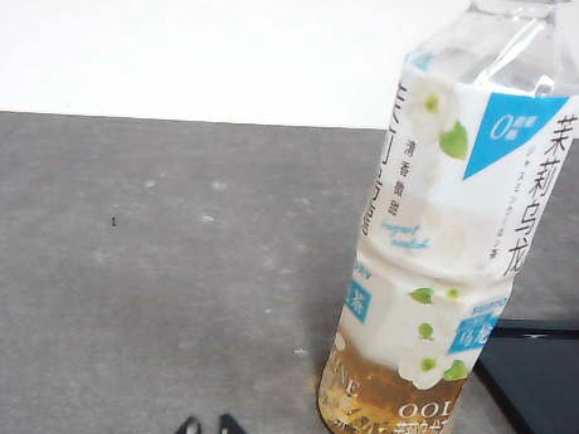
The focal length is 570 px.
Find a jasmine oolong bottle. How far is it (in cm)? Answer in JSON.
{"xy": [491, 97], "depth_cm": 16.9}
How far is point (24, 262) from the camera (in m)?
0.40
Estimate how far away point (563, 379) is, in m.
0.33
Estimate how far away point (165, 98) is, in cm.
68.4
